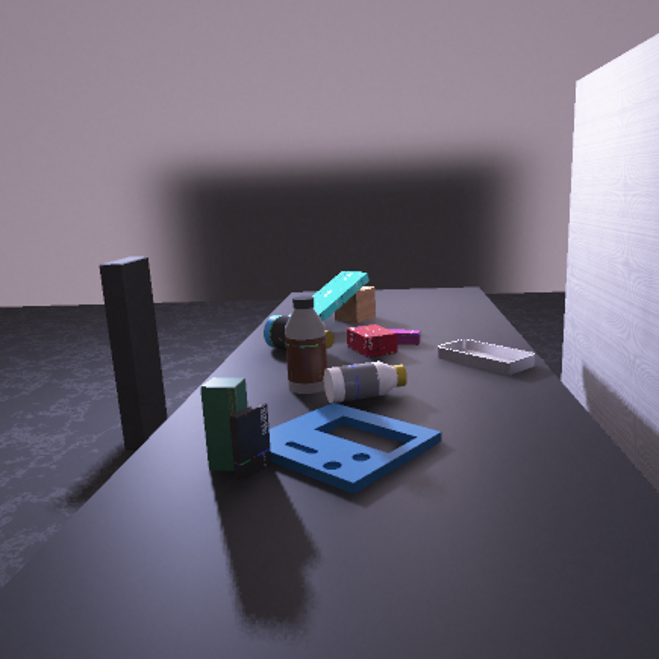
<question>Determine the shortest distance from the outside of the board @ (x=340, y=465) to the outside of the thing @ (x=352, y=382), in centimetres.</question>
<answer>1.2</answer>
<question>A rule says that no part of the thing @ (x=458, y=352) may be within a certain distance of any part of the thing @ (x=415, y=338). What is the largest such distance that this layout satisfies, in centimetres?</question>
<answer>7.8</answer>
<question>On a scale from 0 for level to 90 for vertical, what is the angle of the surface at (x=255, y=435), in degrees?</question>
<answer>90</answer>
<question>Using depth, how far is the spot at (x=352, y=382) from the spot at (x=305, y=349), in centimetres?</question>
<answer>8.8</answer>
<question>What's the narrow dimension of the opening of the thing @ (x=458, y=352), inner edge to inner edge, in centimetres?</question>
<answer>6.7</answer>
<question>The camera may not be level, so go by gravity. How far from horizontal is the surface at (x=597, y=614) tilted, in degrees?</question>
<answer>0</answer>
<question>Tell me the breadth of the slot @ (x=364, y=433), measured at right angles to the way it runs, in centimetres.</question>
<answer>5.2</answer>
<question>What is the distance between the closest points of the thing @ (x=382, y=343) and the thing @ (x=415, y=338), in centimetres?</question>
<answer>1.0</answer>
